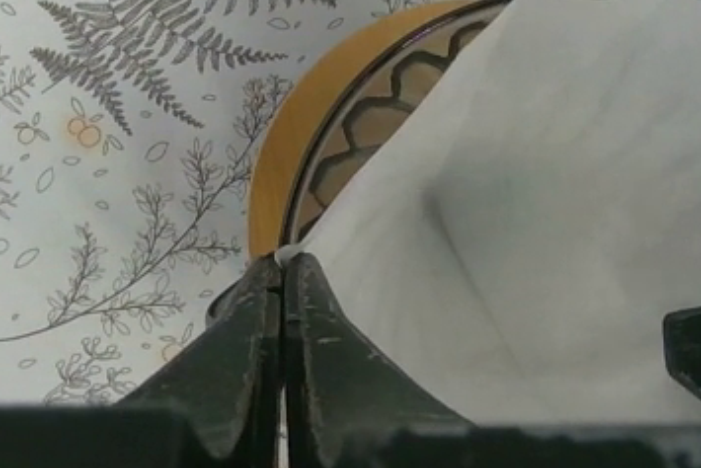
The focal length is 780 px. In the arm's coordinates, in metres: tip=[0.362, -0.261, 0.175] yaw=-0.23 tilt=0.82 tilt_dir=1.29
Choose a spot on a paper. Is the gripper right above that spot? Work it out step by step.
Paper: at (609, 168)
Going straight down, the gripper lands at: (267, 207)
Gap right in the picture: about 0.085 m
Gap up in the picture: about 0.019 m
Picture right, in the arm's axes = (cos(yaw), sin(yaw)) = (cos(-0.23), sin(-0.23)) = (0.974, -0.228)
Picture up, in the arm's axes = (-sin(yaw), cos(yaw)) = (0.228, 0.974)
Move = gap right * picture right + gap up * picture up = 0.085 * (0.974, -0.228) + 0.019 * (0.228, 0.974) = (0.087, -0.001) m
New position = tip + move = (0.362, -0.261) + (0.087, -0.001) = (0.449, -0.262) m
Distance to move = sqrt(0.087^2 + (-0.001)^2) = 0.087 m
Lined up (within 0.02 m)? 0.087 >= 0.02, so no
